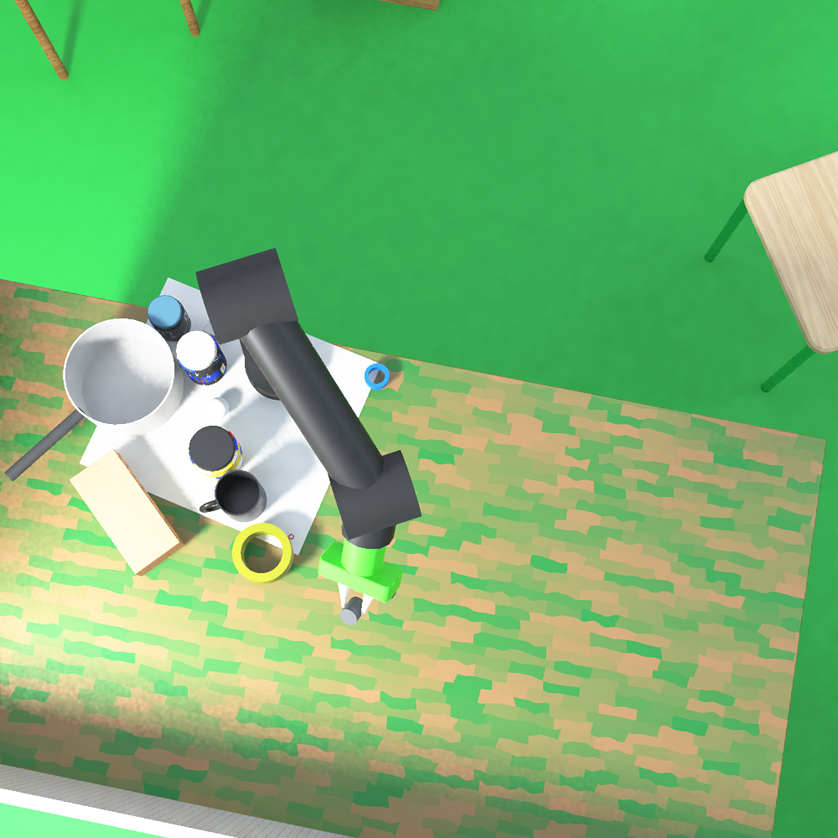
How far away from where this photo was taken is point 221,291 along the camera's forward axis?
1696 mm

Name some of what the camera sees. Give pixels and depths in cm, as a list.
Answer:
- pot [116,384]: 246.2 cm
- jar [168,318]: 239.0 cm

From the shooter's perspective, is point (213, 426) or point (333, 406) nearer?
point (333, 406)

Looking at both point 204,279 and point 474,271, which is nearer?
point 204,279

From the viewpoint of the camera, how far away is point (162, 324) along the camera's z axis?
7.833ft

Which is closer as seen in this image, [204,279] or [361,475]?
[204,279]

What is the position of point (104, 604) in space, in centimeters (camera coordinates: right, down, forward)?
(-57.4, 33.9, 238.4)

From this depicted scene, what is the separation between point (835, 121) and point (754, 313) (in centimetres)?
60.0

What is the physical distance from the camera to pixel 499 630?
2378 mm

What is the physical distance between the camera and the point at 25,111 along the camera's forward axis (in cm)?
356.8

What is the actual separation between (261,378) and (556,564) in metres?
0.636

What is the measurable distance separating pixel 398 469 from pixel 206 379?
0.690 meters

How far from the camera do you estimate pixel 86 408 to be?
245.2cm

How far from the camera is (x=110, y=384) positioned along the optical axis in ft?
8.077

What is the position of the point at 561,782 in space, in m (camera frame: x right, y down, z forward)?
(0.253, 0.646, 2.324)

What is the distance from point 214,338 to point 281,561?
0.449 metres

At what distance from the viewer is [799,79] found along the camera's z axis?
3.598 meters

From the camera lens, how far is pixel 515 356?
3.435 metres
